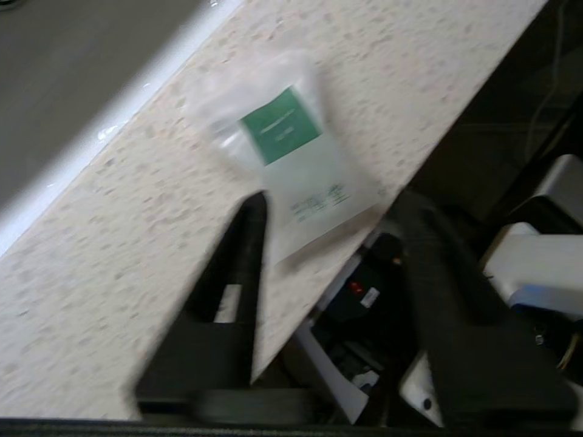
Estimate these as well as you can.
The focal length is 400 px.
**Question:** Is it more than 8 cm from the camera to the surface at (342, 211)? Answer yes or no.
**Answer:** Yes

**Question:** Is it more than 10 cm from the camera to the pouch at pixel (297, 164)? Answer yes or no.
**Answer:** Yes

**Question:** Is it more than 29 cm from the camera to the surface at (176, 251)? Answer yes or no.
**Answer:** No

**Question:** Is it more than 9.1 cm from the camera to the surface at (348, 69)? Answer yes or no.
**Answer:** Yes

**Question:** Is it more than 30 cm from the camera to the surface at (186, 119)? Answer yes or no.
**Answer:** No

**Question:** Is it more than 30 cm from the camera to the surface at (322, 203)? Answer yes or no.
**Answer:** No

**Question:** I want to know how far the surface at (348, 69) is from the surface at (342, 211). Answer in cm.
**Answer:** 8.0 cm

